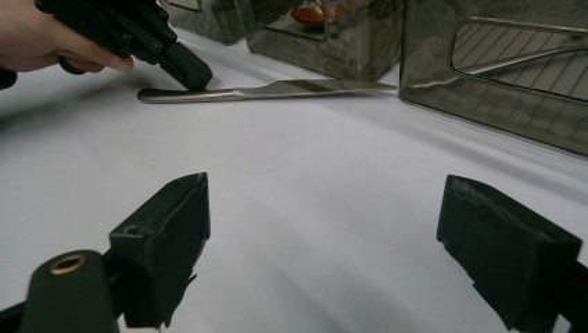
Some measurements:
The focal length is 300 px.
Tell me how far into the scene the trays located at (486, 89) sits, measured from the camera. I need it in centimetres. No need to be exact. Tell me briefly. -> Estimated at 17 centimetres.
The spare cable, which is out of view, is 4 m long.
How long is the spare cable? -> The spare cable is 4 m long.
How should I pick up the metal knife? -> Grip it by the rounded handle end and keep clear of the blade.
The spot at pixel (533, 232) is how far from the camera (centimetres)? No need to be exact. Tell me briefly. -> Somewhere near 6 centimetres.
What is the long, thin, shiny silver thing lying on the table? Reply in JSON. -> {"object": "knife"}
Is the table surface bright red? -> No, it's white.
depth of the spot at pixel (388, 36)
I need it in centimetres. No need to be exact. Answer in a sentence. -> That's 22 centimetres.
